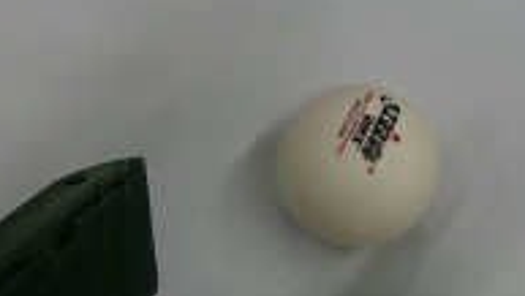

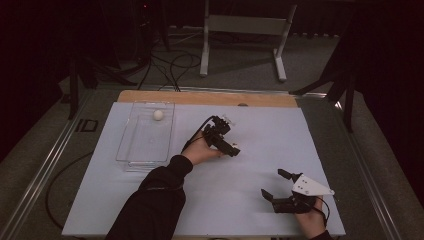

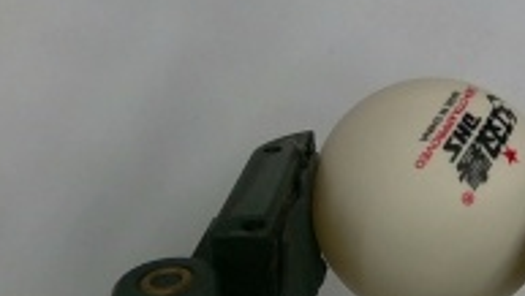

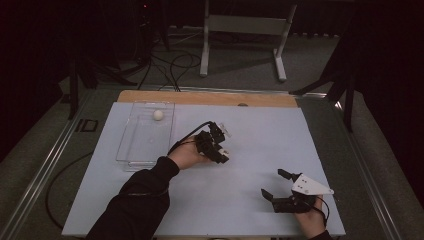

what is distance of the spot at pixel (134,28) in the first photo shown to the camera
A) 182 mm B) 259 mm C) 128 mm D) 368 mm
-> A
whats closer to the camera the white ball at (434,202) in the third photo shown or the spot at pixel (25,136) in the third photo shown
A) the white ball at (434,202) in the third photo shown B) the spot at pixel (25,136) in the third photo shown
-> A
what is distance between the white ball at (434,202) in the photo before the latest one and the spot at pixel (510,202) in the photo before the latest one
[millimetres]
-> 10 mm
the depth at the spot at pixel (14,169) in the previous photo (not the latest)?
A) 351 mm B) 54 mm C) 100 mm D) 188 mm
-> D
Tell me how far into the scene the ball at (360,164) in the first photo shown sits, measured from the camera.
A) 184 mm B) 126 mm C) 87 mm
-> B
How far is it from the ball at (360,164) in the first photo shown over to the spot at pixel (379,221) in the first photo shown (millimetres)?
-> 14 mm
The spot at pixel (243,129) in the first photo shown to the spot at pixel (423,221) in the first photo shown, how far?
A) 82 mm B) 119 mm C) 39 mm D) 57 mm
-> D
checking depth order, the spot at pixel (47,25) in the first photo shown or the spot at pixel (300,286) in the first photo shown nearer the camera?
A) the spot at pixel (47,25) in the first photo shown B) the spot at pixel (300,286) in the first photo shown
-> B
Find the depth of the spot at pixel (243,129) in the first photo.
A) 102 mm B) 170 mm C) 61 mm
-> B
